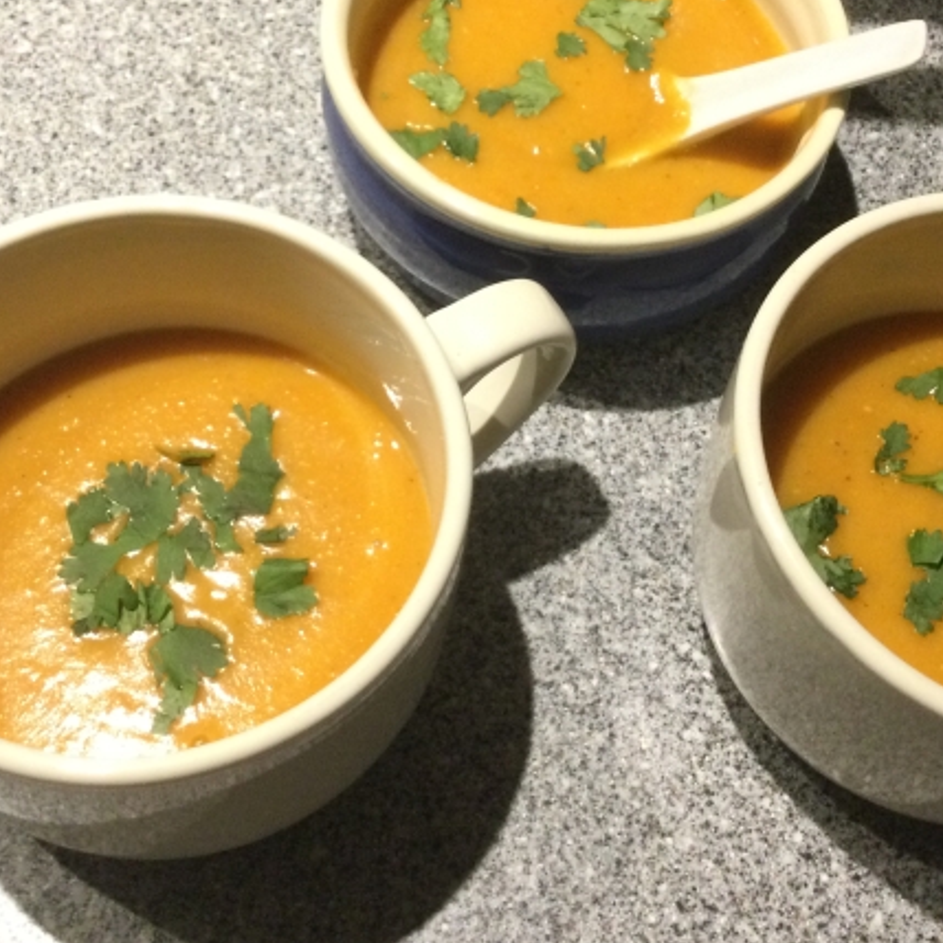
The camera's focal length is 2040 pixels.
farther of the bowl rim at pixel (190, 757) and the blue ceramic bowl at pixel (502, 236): blue ceramic bowl
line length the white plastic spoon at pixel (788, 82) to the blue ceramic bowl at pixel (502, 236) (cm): 7.6
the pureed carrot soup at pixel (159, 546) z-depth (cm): 37.8
